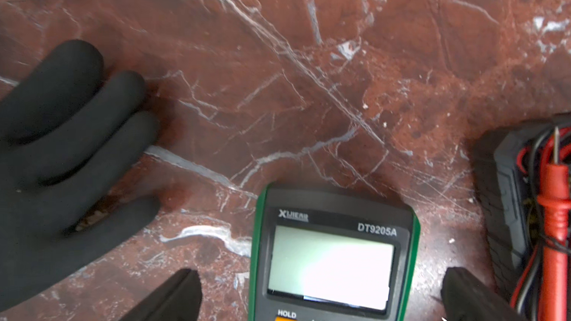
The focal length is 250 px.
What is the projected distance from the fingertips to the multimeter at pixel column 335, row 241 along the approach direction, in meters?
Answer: Something like 0.032 meters.
